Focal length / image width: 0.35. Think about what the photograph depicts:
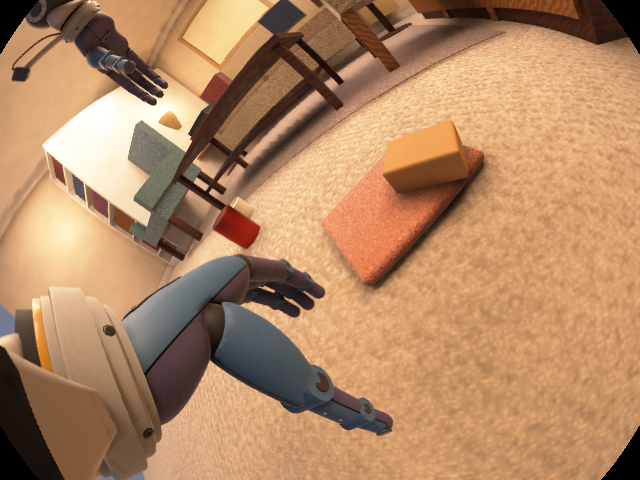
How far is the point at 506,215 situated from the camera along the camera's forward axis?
22.5 centimetres

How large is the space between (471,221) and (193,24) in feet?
13.440

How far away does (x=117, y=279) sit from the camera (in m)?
1.888

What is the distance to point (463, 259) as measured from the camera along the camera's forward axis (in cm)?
25.0

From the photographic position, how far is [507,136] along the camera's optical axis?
0.263 meters

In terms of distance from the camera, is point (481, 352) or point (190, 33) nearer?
point (481, 352)

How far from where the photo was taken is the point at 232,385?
443mm

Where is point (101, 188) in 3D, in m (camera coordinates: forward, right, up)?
(1.471, -2.265, 0.534)

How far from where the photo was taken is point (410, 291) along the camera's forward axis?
0.937ft

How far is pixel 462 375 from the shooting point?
0.178 metres

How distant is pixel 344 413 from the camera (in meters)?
0.090

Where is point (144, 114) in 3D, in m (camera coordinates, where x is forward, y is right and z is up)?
(2.018, -2.385, 1.706)

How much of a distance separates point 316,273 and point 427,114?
0.474m

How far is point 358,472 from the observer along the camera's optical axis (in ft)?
0.564

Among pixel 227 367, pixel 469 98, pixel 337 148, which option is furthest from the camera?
pixel 337 148

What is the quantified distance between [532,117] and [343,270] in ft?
1.567

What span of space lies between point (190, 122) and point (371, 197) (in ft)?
11.271

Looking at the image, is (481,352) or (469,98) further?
(469,98)

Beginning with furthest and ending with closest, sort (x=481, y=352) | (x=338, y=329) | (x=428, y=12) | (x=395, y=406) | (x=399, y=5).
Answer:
(x=399, y=5) → (x=428, y=12) → (x=338, y=329) → (x=395, y=406) → (x=481, y=352)

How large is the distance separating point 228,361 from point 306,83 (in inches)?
44.08

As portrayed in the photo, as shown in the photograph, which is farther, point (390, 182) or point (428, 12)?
point (428, 12)

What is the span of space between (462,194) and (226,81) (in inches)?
108.82

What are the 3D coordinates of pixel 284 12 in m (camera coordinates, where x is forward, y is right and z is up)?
(1.322, -0.342, 2.190)
